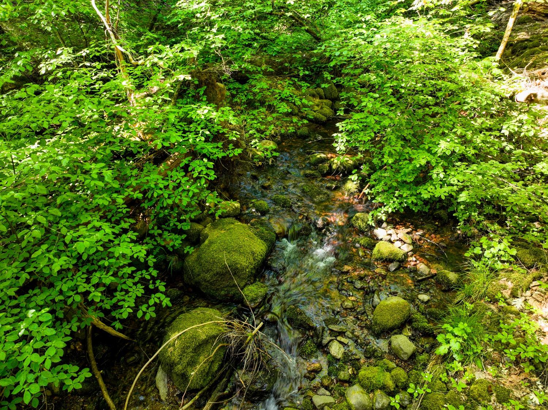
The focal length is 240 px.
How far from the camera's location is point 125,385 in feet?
11.0

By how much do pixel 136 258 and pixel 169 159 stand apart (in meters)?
1.96

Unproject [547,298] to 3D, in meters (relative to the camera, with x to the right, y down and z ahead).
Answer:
(3.89, 1.33, 3.46)

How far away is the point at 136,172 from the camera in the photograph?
3.55 metres

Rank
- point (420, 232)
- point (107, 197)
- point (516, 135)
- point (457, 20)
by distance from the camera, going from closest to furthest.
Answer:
point (107, 197) → point (516, 135) → point (420, 232) → point (457, 20)

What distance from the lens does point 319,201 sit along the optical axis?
6.60 m

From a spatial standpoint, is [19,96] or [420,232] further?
[420,232]

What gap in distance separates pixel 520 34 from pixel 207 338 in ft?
39.5

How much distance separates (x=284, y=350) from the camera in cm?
387

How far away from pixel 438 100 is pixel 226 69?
4724mm

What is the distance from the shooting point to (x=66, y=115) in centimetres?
293

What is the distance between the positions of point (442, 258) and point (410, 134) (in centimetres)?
260

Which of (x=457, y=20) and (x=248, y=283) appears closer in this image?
(x=248, y=283)

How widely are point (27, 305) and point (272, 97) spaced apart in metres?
8.40

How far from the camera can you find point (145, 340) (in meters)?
3.80

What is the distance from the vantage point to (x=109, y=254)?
11.0ft

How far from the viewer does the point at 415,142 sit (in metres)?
4.85

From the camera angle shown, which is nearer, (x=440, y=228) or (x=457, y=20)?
(x=440, y=228)

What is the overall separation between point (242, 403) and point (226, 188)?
4673 millimetres

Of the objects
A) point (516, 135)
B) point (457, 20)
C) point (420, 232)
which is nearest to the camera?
point (516, 135)

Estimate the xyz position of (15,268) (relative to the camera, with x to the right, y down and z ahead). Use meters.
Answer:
(-2.50, 0.61, 2.36)

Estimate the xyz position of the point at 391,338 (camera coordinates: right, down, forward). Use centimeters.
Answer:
(181, 208, 378)

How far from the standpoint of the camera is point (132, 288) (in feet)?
10.6
